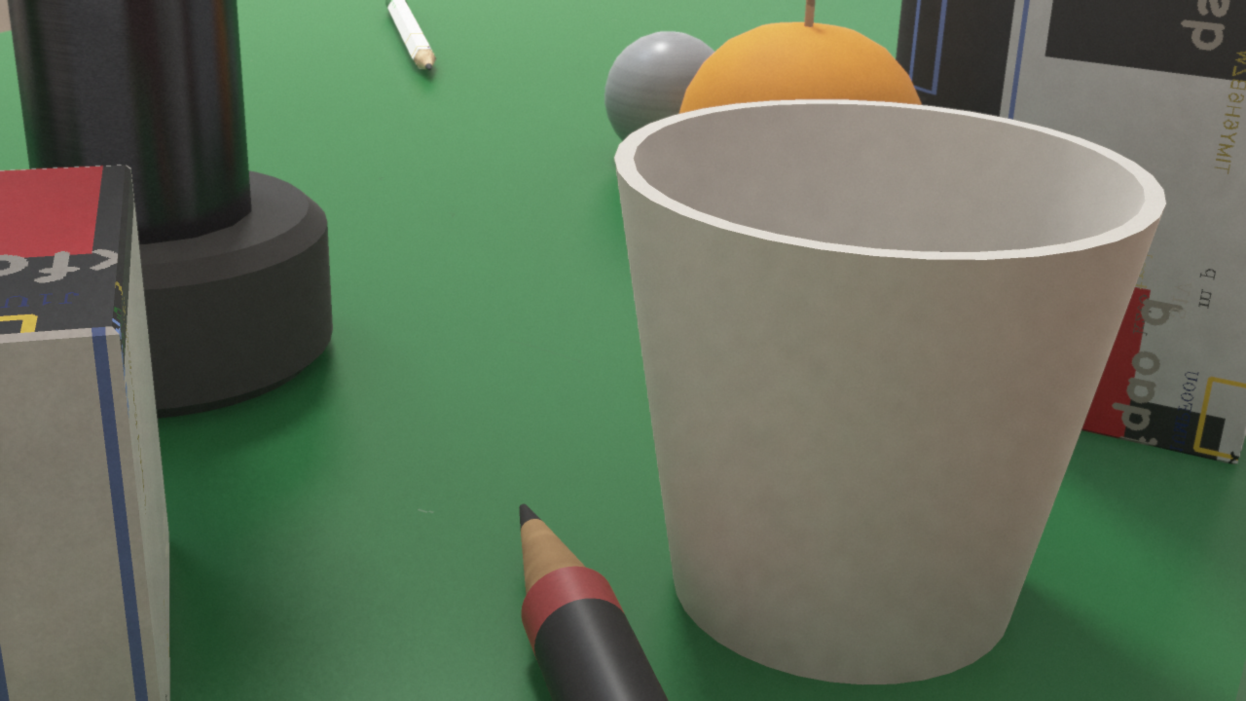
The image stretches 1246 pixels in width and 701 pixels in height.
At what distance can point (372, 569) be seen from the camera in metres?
0.268

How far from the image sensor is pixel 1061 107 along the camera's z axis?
30.6 cm

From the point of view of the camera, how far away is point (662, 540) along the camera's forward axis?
0.280 metres

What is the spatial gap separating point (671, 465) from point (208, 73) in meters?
0.140

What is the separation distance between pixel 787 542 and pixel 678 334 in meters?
0.036

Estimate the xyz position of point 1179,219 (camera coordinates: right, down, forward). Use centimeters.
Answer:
(11.2, -2.6, 30.3)

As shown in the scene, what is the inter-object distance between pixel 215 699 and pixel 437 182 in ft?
0.884

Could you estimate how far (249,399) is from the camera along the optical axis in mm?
330

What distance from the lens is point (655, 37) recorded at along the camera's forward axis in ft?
1.615

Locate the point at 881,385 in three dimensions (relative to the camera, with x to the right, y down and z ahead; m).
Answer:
(0.036, 0.005, 0.210)

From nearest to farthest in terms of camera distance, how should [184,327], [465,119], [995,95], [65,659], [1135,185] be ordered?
1. [65,659]
2. [1135,185]
3. [184,327]
4. [995,95]
5. [465,119]

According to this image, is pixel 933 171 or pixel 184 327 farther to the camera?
pixel 184 327

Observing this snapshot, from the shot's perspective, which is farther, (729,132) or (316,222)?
(316,222)

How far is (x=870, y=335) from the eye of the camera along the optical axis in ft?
0.675

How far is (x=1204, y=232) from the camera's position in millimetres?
302

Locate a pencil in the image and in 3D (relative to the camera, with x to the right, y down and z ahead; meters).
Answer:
(411, 34), at (-0.090, -0.135, 0.640)

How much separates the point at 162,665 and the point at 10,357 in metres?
0.058

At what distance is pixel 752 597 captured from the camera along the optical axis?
0.785 feet
